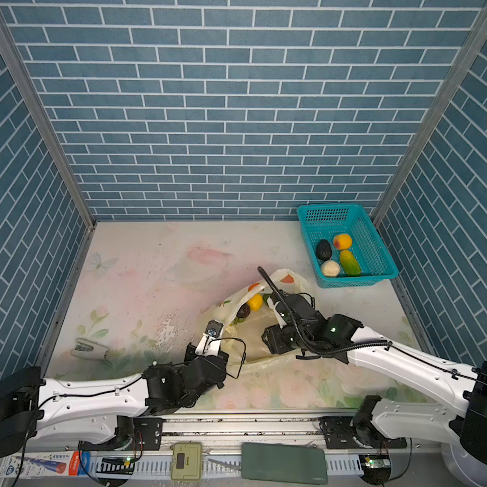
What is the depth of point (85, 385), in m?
0.496
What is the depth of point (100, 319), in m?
0.963
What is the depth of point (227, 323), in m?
0.737
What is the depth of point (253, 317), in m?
0.962
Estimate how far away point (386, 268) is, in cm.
100.5
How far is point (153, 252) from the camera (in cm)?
113.5
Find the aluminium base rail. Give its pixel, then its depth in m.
(225, 440), 0.745 m
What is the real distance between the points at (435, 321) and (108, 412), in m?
0.958
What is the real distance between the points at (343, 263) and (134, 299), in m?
0.745
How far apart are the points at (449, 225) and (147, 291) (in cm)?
96.4
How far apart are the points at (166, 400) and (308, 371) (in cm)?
46.6
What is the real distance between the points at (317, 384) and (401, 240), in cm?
64.1
